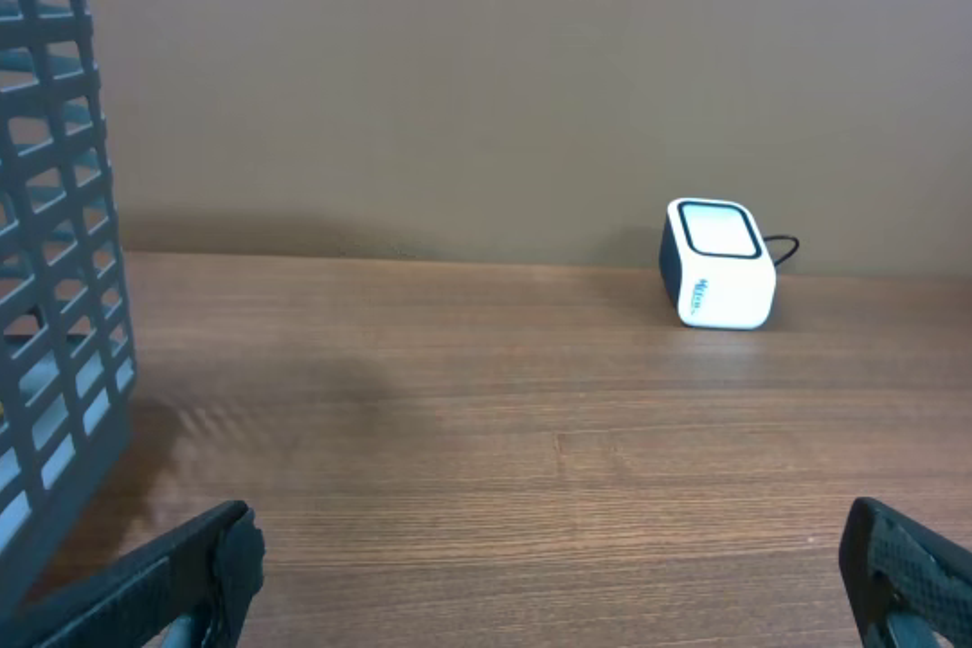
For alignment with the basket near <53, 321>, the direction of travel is left.
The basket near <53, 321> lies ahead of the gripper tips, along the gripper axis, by fifteen centimetres.
